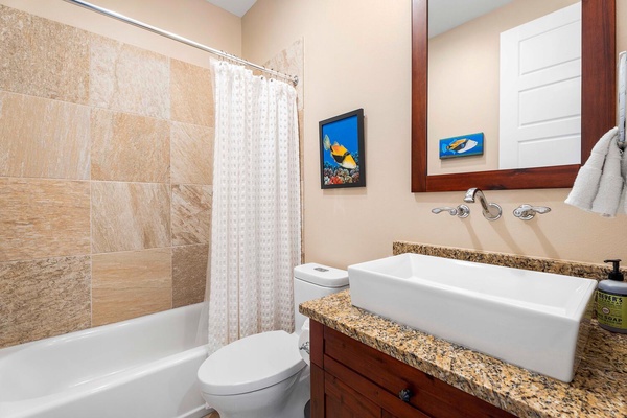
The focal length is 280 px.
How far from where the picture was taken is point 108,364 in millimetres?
1726

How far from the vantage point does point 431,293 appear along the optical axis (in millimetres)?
731

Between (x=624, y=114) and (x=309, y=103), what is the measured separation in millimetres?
1479

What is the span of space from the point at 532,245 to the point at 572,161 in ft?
0.98

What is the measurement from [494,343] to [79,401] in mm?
1619

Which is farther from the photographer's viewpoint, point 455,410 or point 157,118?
point 157,118

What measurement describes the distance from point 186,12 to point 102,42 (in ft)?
2.26

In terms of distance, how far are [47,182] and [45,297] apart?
0.67 meters

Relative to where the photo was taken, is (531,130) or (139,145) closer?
(531,130)

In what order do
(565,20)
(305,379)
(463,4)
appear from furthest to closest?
(305,379) → (463,4) → (565,20)

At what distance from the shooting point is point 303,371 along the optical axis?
144 centimetres

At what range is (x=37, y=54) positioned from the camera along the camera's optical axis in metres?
1.57

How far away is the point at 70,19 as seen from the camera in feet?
5.49

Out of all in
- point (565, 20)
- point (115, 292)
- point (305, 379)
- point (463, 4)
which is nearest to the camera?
point (565, 20)

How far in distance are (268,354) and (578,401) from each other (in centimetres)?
119

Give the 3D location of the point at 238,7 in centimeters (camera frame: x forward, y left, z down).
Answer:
(234, 63, -170)

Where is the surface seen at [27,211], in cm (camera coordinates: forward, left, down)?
(155, 160, 1)

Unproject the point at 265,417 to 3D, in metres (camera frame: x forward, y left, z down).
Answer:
(1.28, 0.22, 0.96)

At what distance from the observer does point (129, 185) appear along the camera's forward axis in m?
1.87

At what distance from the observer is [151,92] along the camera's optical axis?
1.95 metres

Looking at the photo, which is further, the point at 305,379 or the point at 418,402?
the point at 305,379

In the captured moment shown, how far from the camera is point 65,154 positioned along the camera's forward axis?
1650 mm

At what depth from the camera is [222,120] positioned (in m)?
1.55
